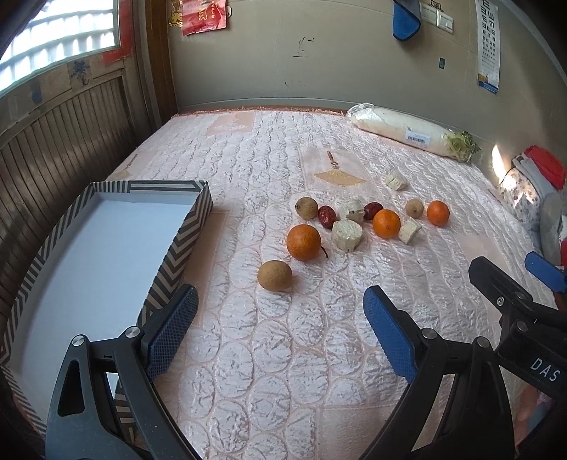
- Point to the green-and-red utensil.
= no green-and-red utensil in view
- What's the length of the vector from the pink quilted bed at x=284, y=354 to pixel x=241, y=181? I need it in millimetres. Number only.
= 224
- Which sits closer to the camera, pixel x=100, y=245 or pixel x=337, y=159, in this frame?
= pixel x=100, y=245
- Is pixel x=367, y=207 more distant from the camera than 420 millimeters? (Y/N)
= N
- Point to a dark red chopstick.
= can't see any dark red chopstick
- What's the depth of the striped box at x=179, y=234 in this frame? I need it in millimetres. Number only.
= 176
